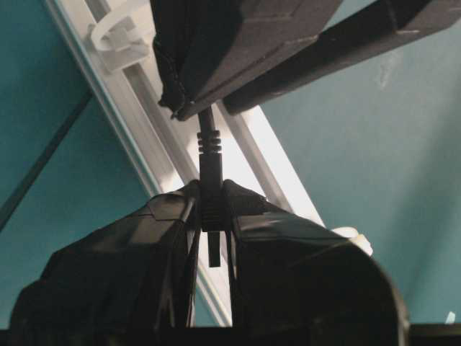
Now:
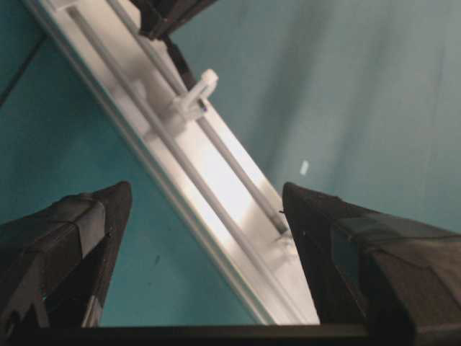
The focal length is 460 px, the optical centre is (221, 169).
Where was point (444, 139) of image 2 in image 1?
out of view
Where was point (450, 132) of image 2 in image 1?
out of view
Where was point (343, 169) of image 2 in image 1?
out of view
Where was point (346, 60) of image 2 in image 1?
out of view
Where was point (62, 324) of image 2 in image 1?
on the gripper
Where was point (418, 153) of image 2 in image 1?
out of view
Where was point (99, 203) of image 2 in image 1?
on the gripper
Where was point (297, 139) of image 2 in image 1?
[445, 273]
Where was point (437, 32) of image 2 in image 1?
out of view
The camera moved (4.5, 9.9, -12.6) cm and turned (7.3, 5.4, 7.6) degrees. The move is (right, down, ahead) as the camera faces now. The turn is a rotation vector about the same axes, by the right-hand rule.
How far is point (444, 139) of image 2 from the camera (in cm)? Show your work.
Same point in image 1: out of view, so can't triangulate
Depth by eye ~ 43.6 cm
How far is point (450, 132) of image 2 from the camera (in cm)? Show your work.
Same point in image 1: out of view, so can't triangulate
Depth by eye ~ 44.1 cm
